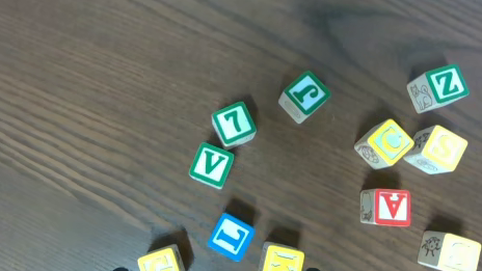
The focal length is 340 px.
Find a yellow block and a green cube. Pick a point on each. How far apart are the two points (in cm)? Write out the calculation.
Yellow block: pixel (446, 145), depth: about 27.8 cm
Green cube: pixel (234, 125), depth: about 28.5 cm
Difference in the image plane: about 17.7 cm
Depth difference = 28.5 - 27.8 = 0.7 cm
Straight-line distance = sqrt(difference in the image plane^2 + depth difference^2) = sqrt(17.7^2 + 0.7^2) = 17.7 cm
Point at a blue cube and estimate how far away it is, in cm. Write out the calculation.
Position in the image: (229, 241)
Opposite edges: (222, 254), (240, 221)
Size in pixels = sqrt((240 - 222)^2 + (254 - 221)^2) = 38 px
Physical size: about 3.0 cm
Depth = focal length * physical size / size in pixels = 340 * 3.0 / 38 = 26.8 cm
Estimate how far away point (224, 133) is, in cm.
28.4
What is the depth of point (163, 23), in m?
0.329
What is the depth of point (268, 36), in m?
0.324
